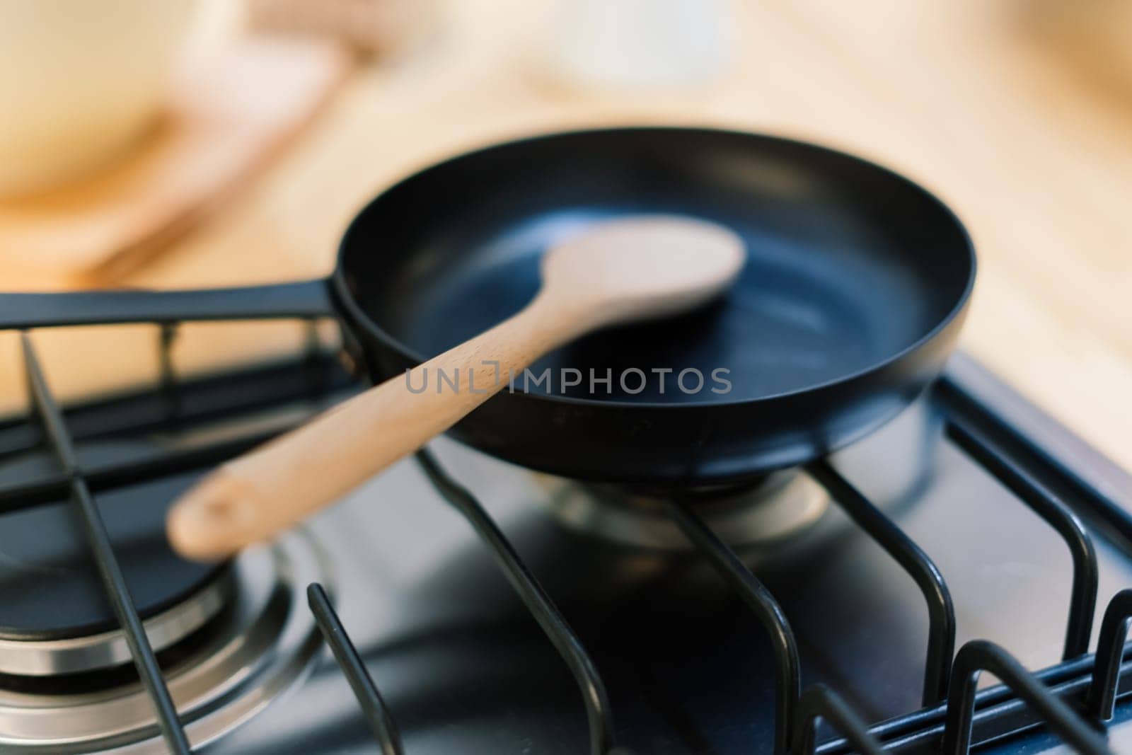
the gas burner cap @ x=713, y=504 estimated length: 0.090 meters.
est. length of the non-stick pan interior: 0.224 meters.
more distant of the gas burner cap @ x=713, y=504 / the wooden spoon: The gas burner cap.
